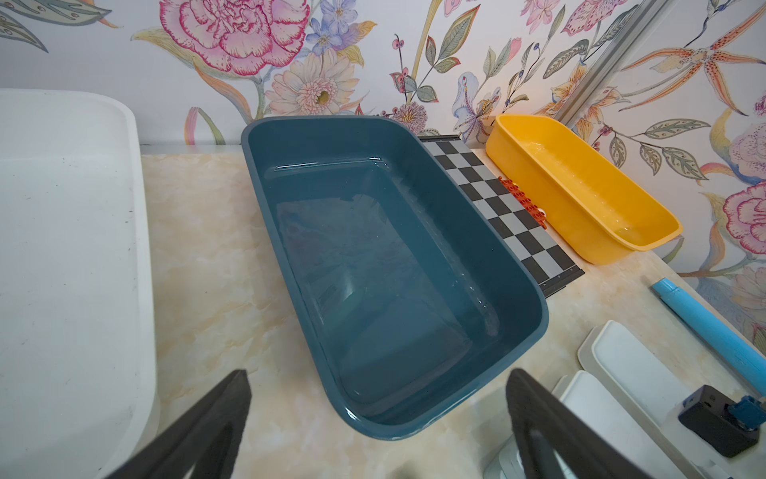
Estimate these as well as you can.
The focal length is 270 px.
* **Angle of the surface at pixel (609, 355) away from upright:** 87 deg
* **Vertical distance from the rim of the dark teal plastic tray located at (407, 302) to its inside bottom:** 2.6 inches
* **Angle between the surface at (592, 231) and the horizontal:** 80 deg
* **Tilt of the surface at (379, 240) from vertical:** 89 deg
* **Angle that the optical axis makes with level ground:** 48 deg
